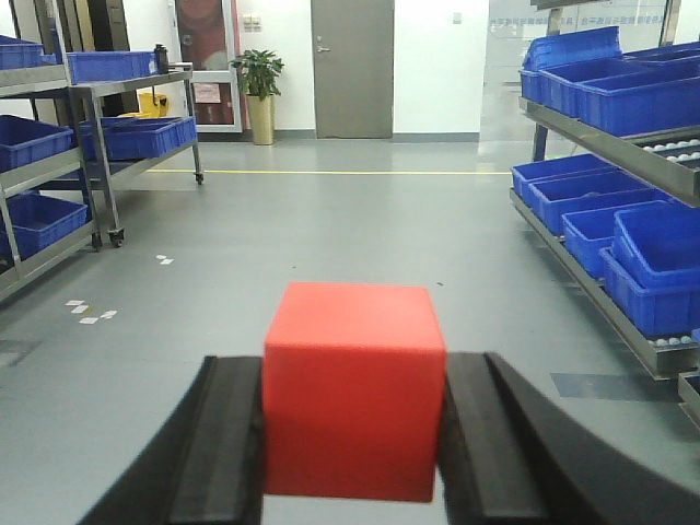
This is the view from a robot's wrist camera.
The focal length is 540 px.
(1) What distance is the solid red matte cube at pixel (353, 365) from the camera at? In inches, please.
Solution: From where the picture was taken, the solid red matte cube at pixel (353, 365) is about 4.0 in away.
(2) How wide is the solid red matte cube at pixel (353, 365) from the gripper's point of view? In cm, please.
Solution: Width-wise, the solid red matte cube at pixel (353, 365) comes in at 3.3 cm.
